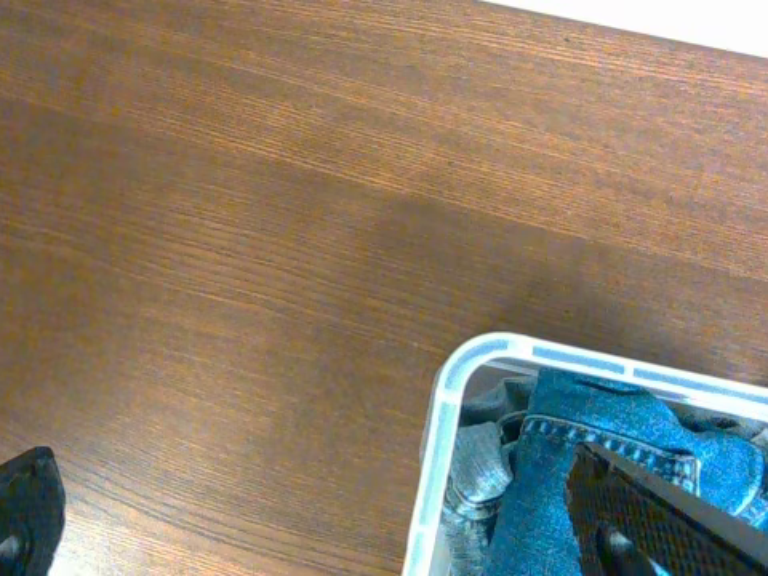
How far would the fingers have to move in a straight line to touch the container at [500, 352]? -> Distance from the fingertips to the container: 0.148 meters.
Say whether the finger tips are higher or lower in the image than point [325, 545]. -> In the image, the finger tips appear higher than point [325, 545].
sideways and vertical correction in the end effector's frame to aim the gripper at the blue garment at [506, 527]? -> To center the blue garment at [506, 527] on the tool axis, the gripper moves 0.085 meters to the right and 0.125 meters down.
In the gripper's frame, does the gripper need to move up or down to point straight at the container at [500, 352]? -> In the tool frame, the vertical direction toward the container at [500, 352] is down.
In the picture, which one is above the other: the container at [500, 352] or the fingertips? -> The container at [500, 352] appears above the fingertips in the picture.
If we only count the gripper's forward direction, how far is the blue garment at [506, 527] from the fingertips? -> To be level with the blue garment, the gripper must still advance 0.090 meters.
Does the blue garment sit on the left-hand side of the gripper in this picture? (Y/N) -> N.
